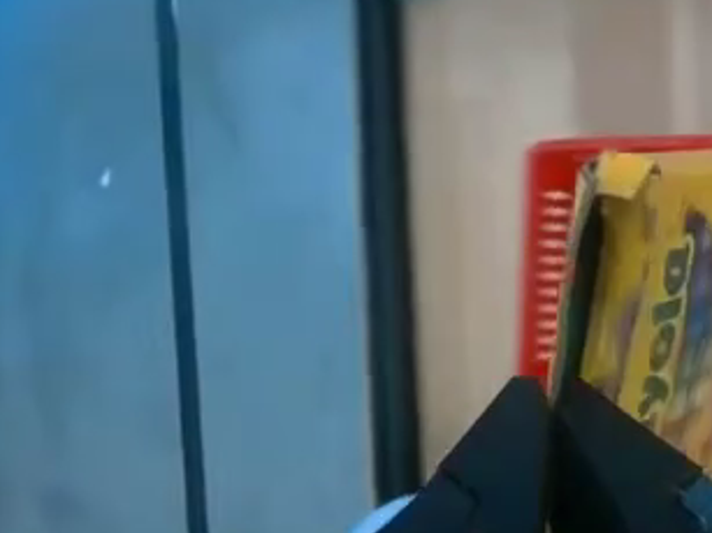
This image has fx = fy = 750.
[request] What depth would a depth sensor at the camera report for the spot at pixel (x=532, y=156), in feet?
[reply] 1.0
[request] How far back from the lens is the spot at pixel (x=328, y=184), in feet?
[reply] 5.0
[request] Need depth of the spot at pixel (x=45, y=212) from the camera. Measure in feet.
[reply] 7.2
[request] What is the depth value of the spot at pixel (x=149, y=165), in feet?
[reply] 6.2
